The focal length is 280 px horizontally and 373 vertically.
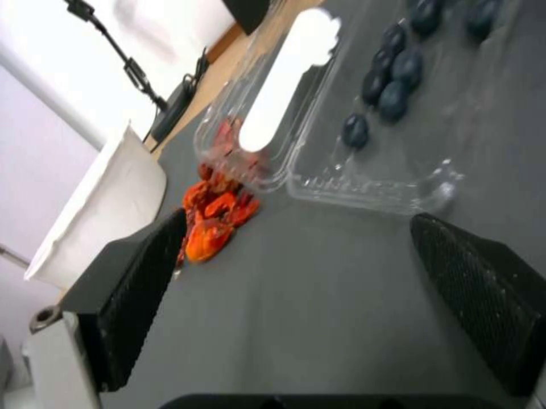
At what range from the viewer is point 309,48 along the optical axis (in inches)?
9.53

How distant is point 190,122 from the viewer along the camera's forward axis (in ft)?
1.806

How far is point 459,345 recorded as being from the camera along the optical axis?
10.0 cm

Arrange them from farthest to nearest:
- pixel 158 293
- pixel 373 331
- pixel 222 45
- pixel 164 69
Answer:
1. pixel 164 69
2. pixel 222 45
3. pixel 373 331
4. pixel 158 293

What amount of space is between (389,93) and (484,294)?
0.116 metres

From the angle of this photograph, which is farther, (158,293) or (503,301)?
(158,293)

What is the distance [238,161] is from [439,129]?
0.162 meters

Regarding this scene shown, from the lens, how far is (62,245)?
0.343m

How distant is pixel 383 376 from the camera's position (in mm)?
112

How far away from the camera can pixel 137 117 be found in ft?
3.234

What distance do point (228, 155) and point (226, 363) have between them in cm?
14.8

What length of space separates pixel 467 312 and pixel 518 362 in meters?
0.019

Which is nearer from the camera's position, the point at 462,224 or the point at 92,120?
the point at 462,224

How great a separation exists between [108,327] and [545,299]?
0.360 feet

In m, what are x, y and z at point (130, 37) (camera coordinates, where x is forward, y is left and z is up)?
(0.781, 0.402, 0.360)

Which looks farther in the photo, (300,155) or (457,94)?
(300,155)

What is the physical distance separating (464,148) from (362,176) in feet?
0.174

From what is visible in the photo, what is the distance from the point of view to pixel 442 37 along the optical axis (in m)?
0.176

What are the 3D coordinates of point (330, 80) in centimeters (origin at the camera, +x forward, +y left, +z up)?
(24.9, -5.2, 8.6)

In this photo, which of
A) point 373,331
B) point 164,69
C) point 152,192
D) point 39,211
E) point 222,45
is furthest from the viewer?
point 39,211

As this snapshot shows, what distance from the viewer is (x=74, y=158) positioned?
1065 millimetres

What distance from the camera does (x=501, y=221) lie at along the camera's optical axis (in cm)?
10.8

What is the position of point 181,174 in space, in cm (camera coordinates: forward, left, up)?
(43.3, 14.2, 3.8)
